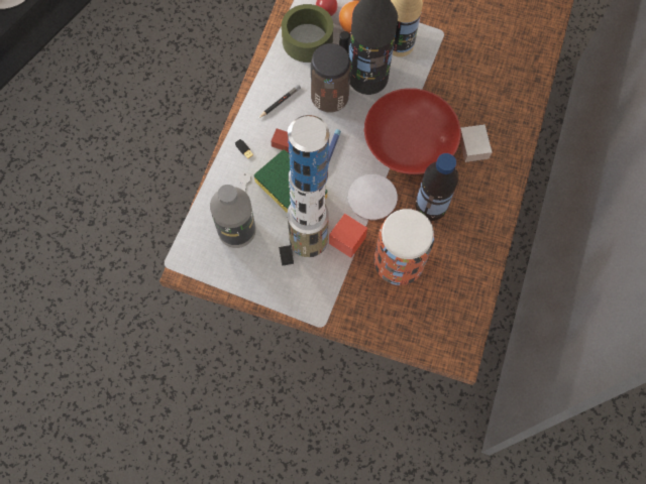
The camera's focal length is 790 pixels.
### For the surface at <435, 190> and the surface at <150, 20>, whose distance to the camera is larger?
the surface at <150, 20>

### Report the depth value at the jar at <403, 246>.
1.22 m

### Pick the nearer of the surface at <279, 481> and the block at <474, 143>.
the block at <474, 143>

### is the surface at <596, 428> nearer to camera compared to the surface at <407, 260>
no

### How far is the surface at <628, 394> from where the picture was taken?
1.91 m

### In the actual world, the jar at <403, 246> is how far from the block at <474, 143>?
0.30 m

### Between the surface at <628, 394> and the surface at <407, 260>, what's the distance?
0.97 m

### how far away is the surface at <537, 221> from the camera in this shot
2.06 m

